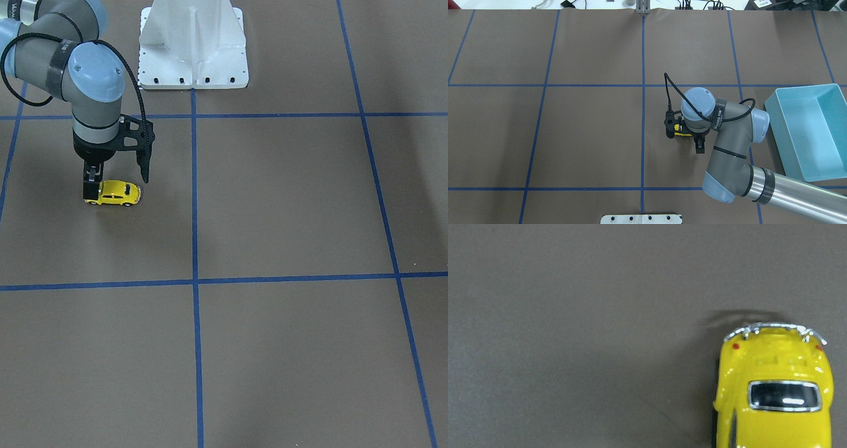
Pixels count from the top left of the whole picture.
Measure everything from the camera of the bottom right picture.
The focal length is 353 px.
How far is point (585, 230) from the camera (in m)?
0.143
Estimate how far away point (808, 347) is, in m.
0.138
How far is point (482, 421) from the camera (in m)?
0.163
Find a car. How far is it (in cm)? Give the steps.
Location: (776, 446)
Opposite edges: (716, 424), (831, 431)
Size in pixels = √((831 − 716)² + (431 − 424)²) = 115 px
True size ≈ 4.3 cm
Distance = focal length × true size / size in pixels = 353 × 4.3 / 115 = 13.2 cm
